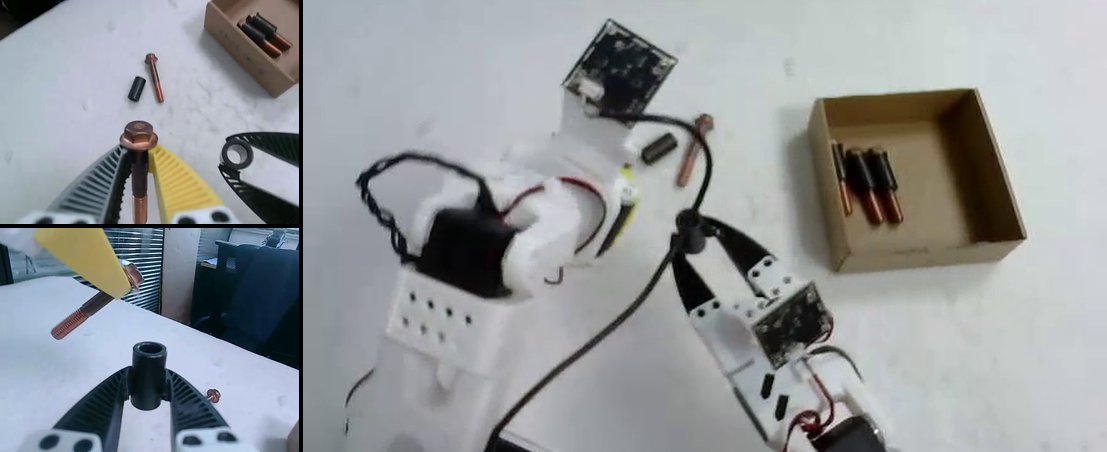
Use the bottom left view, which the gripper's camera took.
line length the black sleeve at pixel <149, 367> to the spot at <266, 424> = 9.7 inches
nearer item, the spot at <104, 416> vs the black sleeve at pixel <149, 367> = The spot at <104, 416>
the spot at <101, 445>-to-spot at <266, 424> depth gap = 8.2 inches
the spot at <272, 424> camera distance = 11.2 inches
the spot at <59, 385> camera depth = 11.4 inches
